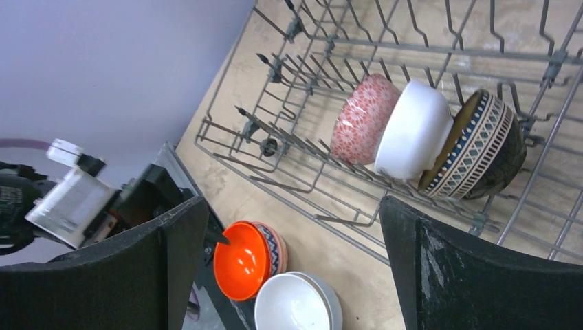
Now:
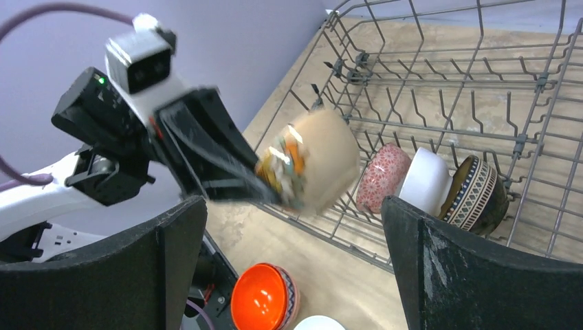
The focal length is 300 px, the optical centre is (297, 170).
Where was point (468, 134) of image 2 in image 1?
[483, 55]
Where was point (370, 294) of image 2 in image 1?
[355, 251]
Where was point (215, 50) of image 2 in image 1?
out of view
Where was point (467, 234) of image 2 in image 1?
on the gripper
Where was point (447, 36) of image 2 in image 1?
out of view
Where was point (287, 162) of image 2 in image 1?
moved
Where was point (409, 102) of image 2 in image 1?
[410, 14]
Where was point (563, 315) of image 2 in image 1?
on the gripper
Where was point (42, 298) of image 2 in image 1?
on the gripper
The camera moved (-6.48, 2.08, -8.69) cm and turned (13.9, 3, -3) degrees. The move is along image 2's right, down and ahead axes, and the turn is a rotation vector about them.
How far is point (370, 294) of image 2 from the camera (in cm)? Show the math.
Same point in image 1: (355, 251)
Lens distortion: small
Without the rotation = (355, 251) rotated by (-13.9, -3, 3) degrees = (337, 338)
Disparity in y = 338 − 294 = 44 px
Pixels from centre = 338 − 170 = 168 px
Depth = (focal length × move down − pixels from centre × move ahead) ÷ disparity = (300 × 2.08 − 168 × (-8.69)) ÷ 44 = (624 − (-1459.92)) ÷ 44 = 2083.92 ÷ 44 = 47.4 cm
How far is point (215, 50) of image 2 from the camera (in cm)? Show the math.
Same point in image 1: out of view, so can't triangulate
Estimated depth ≈ 77.8 cm
